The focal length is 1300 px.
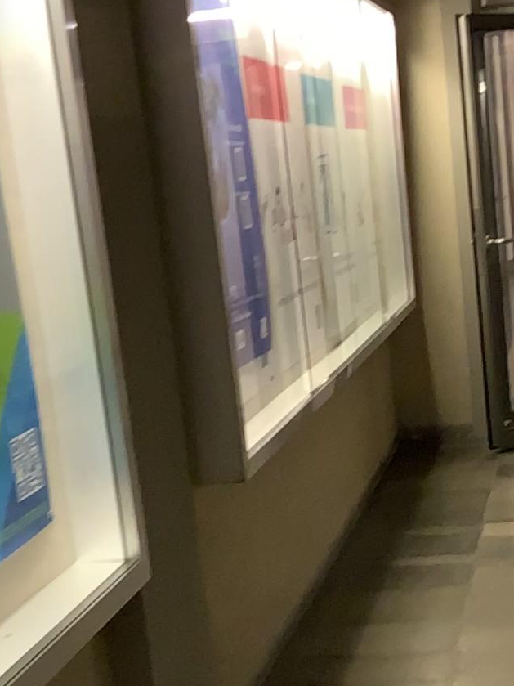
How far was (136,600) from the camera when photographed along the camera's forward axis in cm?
262

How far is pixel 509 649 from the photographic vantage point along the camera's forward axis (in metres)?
3.80

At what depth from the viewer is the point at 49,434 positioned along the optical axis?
2.36m

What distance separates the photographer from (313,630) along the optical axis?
416 centimetres

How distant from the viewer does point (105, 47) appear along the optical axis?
265 cm

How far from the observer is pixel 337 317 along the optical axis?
16.0ft

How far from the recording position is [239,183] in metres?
3.86

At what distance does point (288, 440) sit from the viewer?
4.13 m

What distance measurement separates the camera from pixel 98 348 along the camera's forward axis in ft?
7.91
